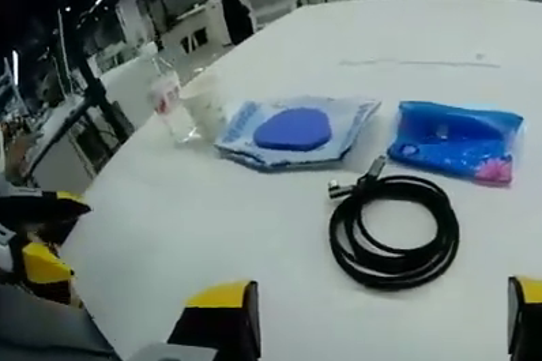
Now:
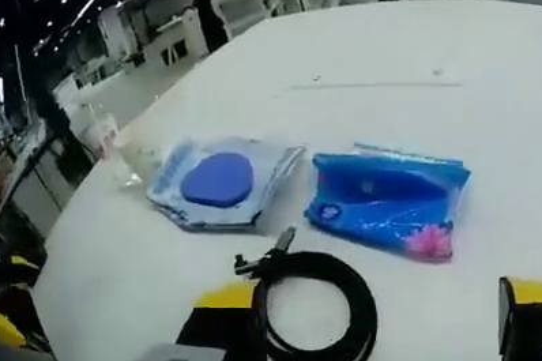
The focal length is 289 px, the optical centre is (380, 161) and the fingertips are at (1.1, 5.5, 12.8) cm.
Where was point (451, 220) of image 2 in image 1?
[510, 154]
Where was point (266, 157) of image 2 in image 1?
[341, 111]
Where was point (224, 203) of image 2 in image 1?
[304, 147]
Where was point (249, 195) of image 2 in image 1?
[331, 139]
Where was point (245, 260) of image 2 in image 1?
[338, 186]
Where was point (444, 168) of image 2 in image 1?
[502, 115]
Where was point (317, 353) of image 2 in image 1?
[411, 253]
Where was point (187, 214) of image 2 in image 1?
[263, 157]
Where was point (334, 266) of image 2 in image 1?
[421, 187]
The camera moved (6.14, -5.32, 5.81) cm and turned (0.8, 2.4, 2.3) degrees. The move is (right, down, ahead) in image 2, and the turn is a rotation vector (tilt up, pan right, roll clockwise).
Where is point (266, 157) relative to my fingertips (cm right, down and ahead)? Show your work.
Same point in image 1: (341, 111)
Lens distortion: too large to triangulate
Depth ~ 30.7 cm
Right of the camera ~ -12.9 cm
Down from the camera ~ -0.5 cm
From the fingertips = (right, down, depth) - fingertips = (-12.9, -0.5, 30.7) - (1.1, 5.5, 12.8) = (-14.0, -6.0, 17.9) cm
Between the fingers? no
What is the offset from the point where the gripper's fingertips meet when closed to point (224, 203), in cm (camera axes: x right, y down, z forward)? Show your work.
Same point in image 1: (304, 147)
Lens distortion: too large to triangulate
Depth ~ 26.8 cm
Right of the camera ~ -16.4 cm
Down from the camera ~ 4.4 cm
From the fingertips = (right, down, depth) - fingertips = (-16.4, 4.4, 26.8) - (1.1, 5.5, 12.8) = (-17.5, -1.1, 14.0) cm
Between the fingers? no
